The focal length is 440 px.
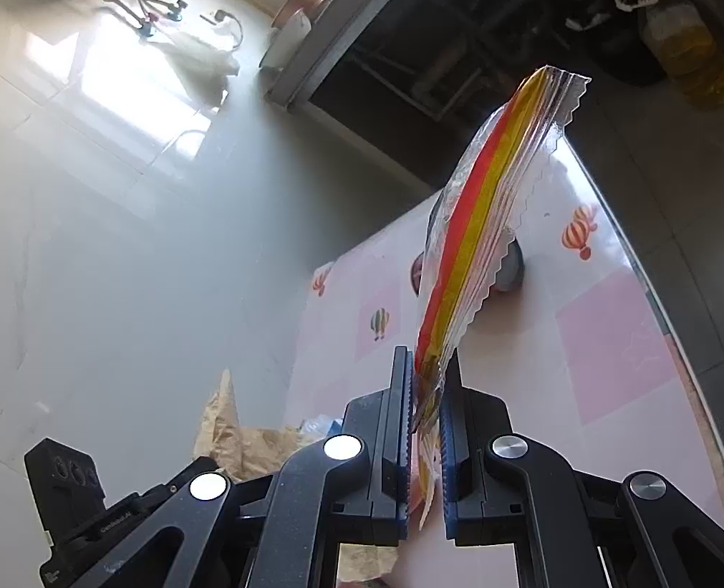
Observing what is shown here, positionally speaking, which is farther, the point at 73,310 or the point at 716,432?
the point at 73,310

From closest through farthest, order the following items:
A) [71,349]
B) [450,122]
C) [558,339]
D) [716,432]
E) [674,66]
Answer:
1. [716,432]
2. [558,339]
3. [71,349]
4. [674,66]
5. [450,122]

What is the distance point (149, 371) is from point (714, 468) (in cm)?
71.9

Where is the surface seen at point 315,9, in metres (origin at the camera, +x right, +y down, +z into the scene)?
(-0.181, -0.887, 1.188)

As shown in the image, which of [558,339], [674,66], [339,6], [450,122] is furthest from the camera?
[450,122]

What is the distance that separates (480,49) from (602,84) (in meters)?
0.440

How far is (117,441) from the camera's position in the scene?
56.5 centimetres

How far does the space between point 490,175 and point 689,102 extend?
1072 mm

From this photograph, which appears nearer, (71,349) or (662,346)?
(662,346)

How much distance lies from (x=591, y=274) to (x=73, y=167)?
87.8 cm

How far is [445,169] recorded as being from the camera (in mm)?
1483

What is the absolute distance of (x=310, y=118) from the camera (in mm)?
1225

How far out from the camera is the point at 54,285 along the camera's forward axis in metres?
0.606

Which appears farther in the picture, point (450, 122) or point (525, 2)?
point (450, 122)

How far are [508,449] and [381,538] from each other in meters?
0.028

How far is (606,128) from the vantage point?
1.012 metres

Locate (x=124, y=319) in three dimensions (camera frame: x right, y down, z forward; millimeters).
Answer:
(-400, 50, 665)

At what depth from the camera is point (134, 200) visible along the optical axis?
0.769 m

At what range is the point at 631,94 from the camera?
38.12 inches

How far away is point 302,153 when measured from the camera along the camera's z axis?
113.7 cm

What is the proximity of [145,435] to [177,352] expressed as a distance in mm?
157

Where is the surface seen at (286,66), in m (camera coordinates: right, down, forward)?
(-0.228, -0.617, 1.097)

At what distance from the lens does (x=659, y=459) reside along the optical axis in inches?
7.68
